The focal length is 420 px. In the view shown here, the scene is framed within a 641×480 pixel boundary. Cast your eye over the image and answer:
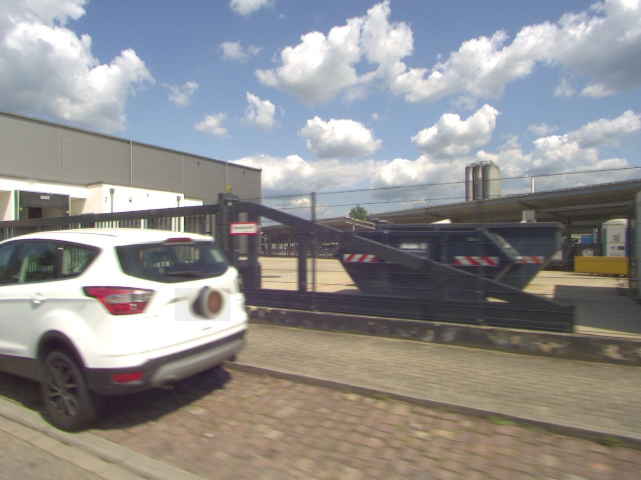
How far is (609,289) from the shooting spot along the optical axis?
12752 mm

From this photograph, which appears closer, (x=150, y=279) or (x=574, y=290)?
(x=150, y=279)

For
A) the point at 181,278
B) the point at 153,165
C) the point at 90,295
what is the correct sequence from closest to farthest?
the point at 90,295
the point at 181,278
the point at 153,165

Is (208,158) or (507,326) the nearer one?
(507,326)

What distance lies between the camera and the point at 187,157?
1653 inches

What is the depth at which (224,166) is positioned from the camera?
1825 inches

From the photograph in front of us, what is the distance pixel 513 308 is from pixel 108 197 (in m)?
29.6

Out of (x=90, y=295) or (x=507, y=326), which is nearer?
(x=90, y=295)

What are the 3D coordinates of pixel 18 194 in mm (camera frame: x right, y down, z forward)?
(-19388, -2791, 25661)

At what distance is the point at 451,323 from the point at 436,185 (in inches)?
74.0

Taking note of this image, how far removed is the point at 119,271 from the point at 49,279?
931mm

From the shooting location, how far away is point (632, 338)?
588cm

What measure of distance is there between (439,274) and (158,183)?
1474 inches

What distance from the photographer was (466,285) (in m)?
6.02

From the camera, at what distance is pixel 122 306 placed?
126 inches

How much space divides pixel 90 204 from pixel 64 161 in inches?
189

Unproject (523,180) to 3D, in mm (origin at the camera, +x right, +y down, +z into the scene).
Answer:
(2519, -720, 5446)

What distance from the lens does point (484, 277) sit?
567 centimetres

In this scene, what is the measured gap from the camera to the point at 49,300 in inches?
138

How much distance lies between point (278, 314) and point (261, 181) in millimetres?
46127

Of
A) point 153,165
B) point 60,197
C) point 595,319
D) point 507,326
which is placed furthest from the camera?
point 153,165

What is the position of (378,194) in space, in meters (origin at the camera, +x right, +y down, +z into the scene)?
(0.84, -0.64, 6.25)

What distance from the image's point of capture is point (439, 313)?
6100 mm
